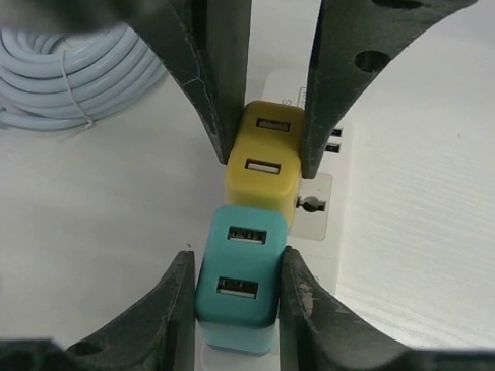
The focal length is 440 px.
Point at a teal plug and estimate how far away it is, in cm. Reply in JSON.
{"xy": [241, 280], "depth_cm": 13.4}
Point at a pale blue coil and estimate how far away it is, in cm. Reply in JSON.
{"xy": [70, 66], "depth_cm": 22.5}
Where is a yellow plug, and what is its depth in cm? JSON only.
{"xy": [265, 163], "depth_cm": 15.3}
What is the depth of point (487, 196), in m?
0.230
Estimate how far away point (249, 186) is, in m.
0.148
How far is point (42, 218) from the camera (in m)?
0.231
